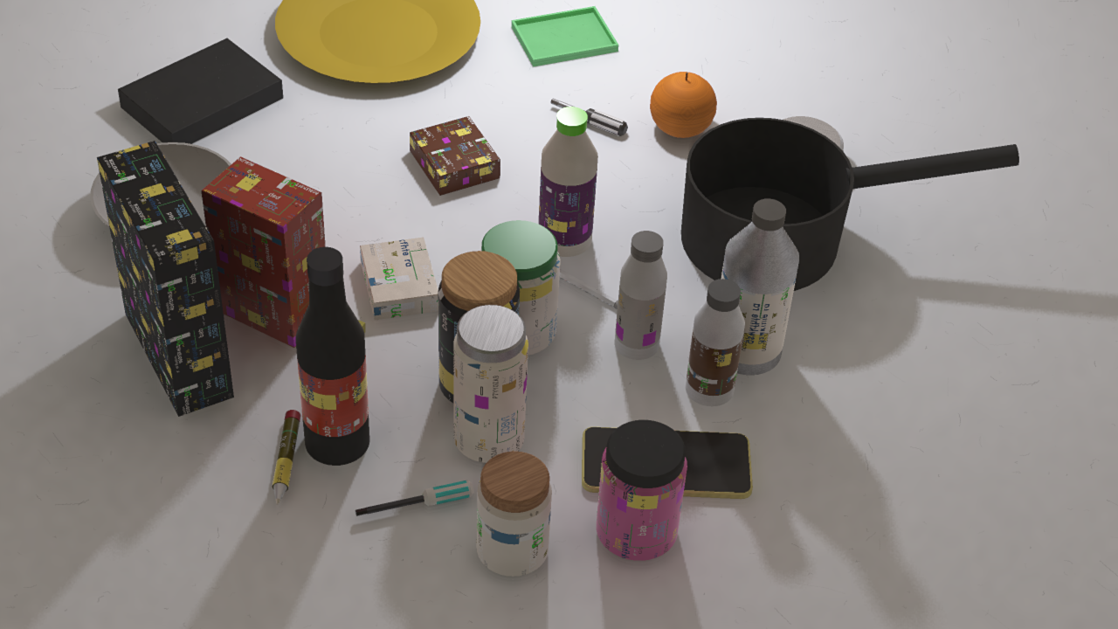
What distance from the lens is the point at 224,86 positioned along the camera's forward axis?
1.975 meters

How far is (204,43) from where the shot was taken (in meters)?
2.074

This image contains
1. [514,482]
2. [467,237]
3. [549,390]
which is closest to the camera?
[514,482]

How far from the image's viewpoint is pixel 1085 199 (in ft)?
6.369

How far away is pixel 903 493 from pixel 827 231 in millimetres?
290

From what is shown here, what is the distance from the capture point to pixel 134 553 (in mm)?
1551

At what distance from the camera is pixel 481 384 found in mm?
1560

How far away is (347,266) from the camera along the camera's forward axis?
71.57 inches

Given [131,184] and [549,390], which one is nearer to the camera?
[131,184]

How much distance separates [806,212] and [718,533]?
0.449 metres

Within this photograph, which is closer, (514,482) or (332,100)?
(514,482)

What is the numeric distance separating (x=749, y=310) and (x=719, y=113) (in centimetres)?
41.5

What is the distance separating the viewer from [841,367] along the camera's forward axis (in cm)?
174.6

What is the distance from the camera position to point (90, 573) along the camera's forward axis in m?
1.534

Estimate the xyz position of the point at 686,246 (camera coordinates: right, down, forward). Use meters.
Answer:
(0.132, -0.070, 1.849)

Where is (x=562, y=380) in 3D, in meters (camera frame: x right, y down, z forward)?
(0.004, 0.064, 1.718)

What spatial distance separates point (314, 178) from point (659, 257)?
445 mm
